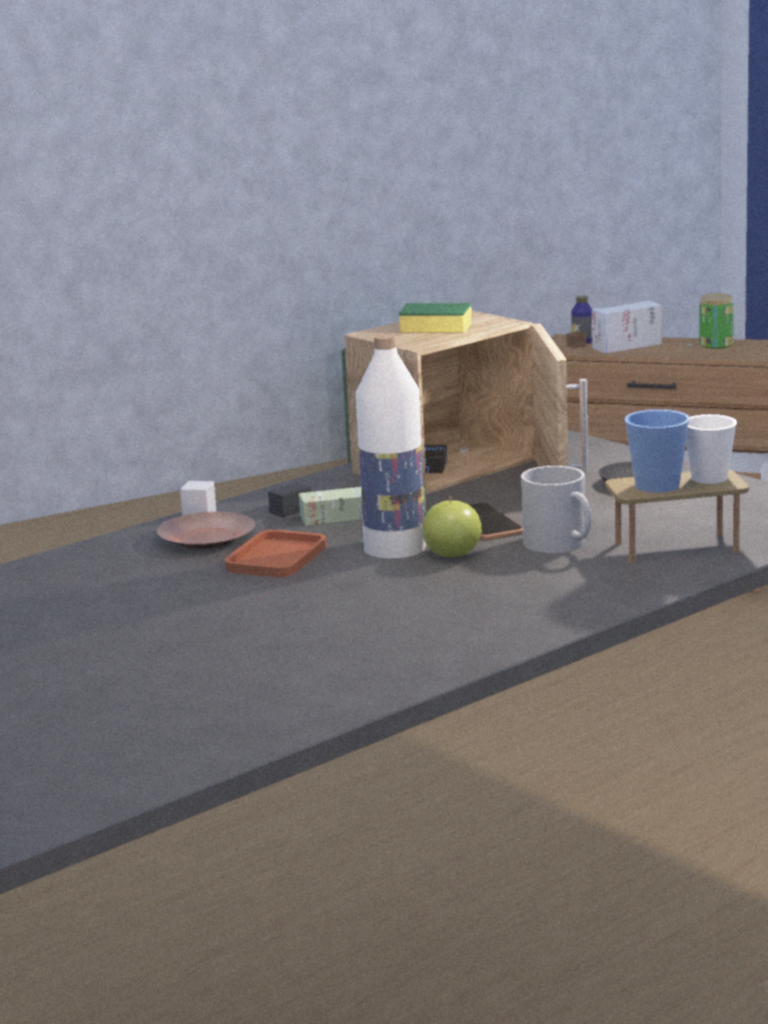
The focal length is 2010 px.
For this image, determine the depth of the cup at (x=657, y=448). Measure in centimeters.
273 centimeters

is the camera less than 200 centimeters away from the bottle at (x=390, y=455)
no

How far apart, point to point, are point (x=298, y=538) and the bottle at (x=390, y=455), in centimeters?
22 centimeters

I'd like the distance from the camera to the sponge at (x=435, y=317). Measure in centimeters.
314 centimeters

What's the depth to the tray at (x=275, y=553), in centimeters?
287 centimeters

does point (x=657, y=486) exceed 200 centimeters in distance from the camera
yes

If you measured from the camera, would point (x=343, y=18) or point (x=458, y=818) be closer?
point (x=458, y=818)

